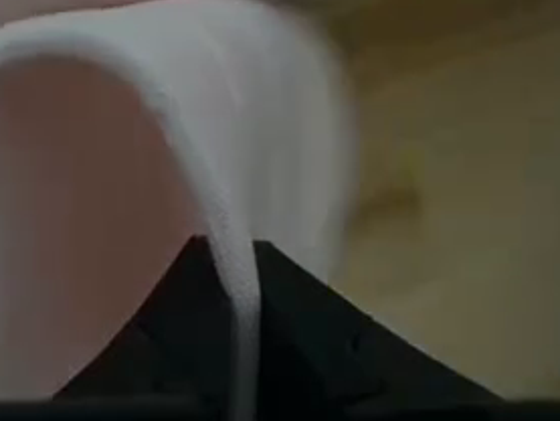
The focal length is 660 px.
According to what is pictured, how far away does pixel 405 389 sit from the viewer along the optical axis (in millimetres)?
65

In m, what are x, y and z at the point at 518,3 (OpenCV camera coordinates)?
(0.084, -0.074, 0.245)

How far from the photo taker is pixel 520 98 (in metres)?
0.25

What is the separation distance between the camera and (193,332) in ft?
0.24

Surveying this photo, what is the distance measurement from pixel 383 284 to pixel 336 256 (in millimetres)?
20

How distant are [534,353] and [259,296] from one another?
0.627 feet

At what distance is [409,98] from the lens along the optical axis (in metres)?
0.23

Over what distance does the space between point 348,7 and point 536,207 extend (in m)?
0.10

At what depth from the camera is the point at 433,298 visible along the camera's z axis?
0.23 m

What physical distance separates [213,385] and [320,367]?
1.1 cm

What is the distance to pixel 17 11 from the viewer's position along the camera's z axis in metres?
0.17

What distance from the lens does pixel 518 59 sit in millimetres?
246

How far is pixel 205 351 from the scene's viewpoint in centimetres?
6.9

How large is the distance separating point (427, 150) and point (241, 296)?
0.520 ft

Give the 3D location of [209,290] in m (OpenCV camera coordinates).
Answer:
(-0.009, 0.010, 0.085)

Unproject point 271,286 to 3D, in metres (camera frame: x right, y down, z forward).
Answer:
(-0.001, 0.010, 0.088)

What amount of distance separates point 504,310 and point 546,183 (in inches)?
1.89

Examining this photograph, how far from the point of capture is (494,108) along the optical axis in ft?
0.80
